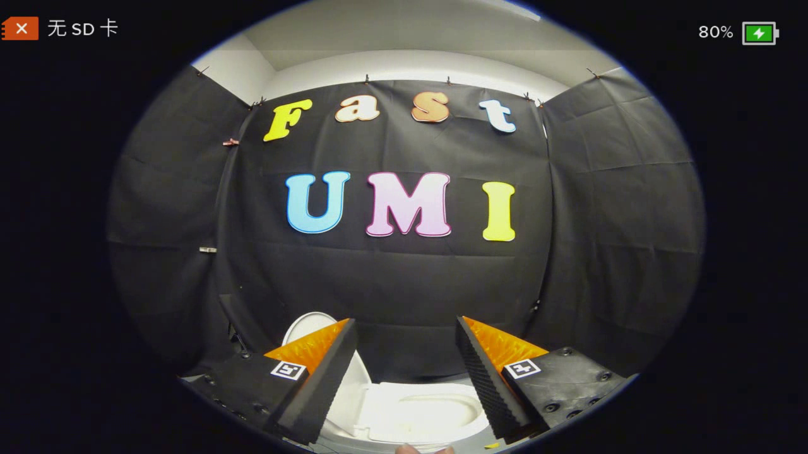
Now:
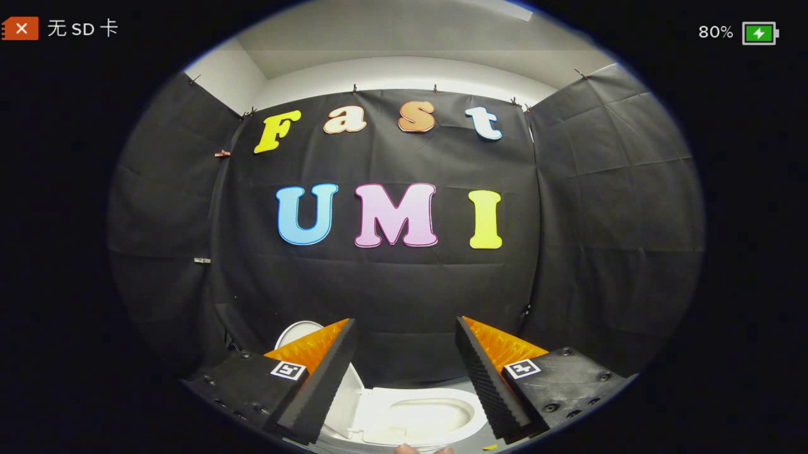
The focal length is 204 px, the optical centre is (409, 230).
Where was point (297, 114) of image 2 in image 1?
[308, 103]
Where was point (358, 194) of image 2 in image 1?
[370, 182]
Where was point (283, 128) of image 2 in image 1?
[293, 116]
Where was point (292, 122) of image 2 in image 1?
[303, 110]
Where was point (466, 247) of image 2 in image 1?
[479, 238]
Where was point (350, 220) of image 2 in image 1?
[362, 208]
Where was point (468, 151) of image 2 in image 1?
[482, 142]
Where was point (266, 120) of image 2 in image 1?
[276, 109]
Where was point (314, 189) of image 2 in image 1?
[325, 177]
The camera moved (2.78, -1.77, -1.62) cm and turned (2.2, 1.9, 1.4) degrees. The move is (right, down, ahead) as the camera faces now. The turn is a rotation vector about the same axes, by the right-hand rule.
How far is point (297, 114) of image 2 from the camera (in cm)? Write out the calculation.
In image 1: (308, 103)
Lens distortion: too large to triangulate
Depth: about 93.8 cm
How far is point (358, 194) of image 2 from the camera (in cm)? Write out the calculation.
In image 1: (370, 182)
Lens distortion: too large to triangulate
Depth: about 91.2 cm
